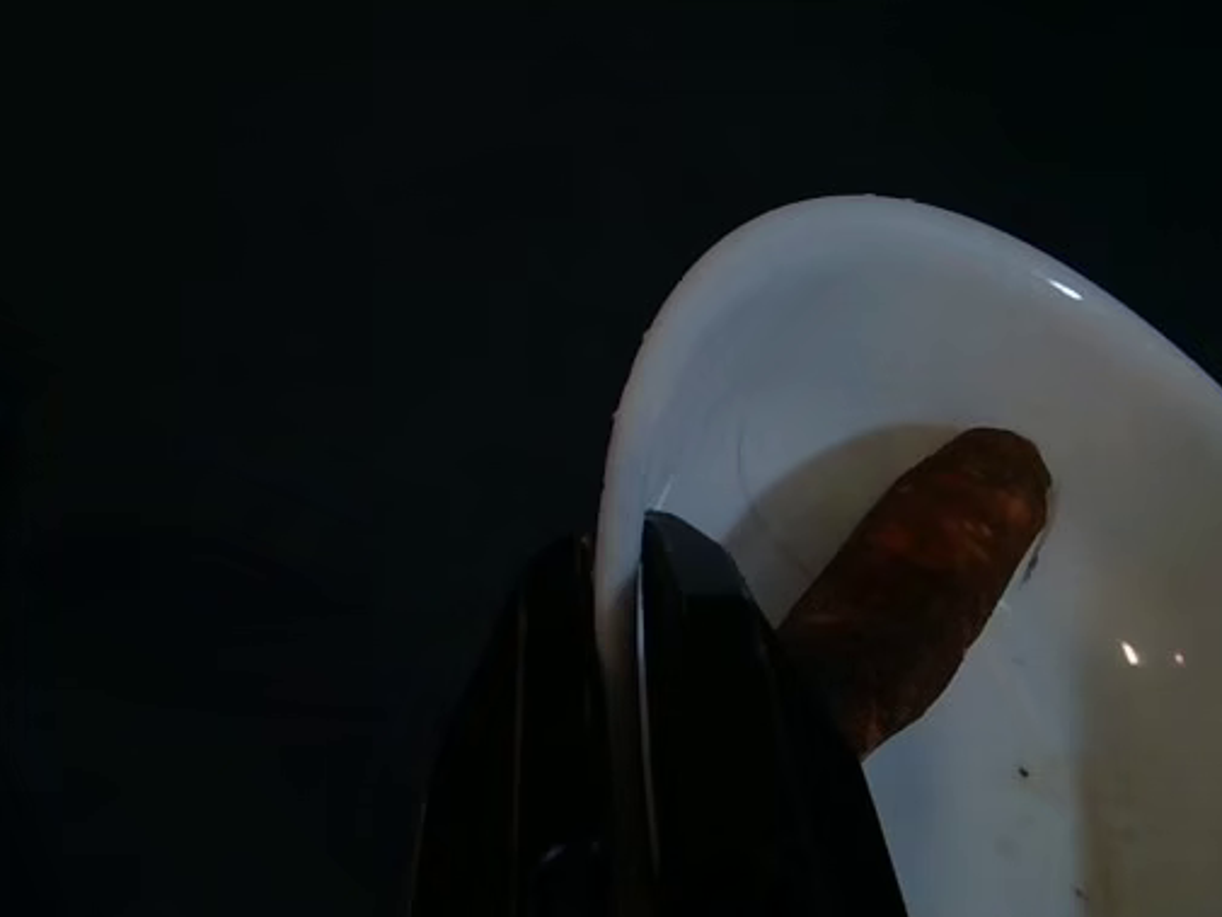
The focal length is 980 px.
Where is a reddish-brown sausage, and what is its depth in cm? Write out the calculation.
Pixel: (915, 569)
Endpoints: (854, 526), (981, 627)
Size in pixels = √((981 - 854)² + (627 - 526)²) = 162 px
Actual size ≈ 2.5 cm
Depth = focal length · actual size / size in pixels = 980 · 2.5 / 162 = 15.1 cm
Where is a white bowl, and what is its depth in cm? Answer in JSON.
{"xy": [1012, 618], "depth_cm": 17.2}
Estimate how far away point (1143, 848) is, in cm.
14.9
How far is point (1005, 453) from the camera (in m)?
0.167
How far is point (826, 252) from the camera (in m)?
0.140
